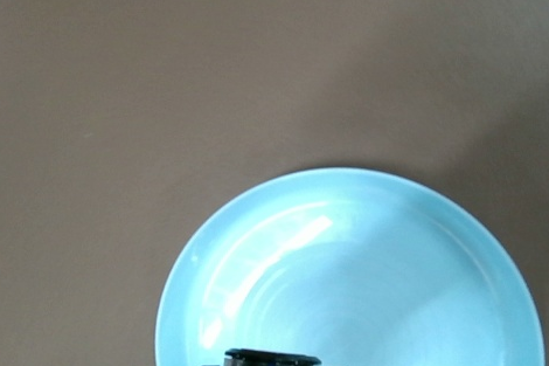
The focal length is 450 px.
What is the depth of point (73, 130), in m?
0.245
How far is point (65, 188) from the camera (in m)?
0.250
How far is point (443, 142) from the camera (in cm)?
21.3
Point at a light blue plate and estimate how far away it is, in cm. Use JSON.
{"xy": [356, 269], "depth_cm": 21.9}
